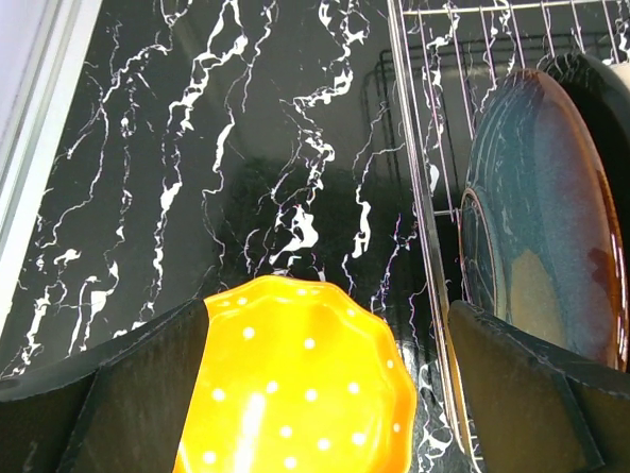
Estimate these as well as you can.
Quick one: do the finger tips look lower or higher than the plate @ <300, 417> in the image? Higher
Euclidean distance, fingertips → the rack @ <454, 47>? 14.3 inches
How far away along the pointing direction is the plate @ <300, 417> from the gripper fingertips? 1.1 inches
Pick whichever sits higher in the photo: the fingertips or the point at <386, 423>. The fingertips
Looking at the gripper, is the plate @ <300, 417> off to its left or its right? Left
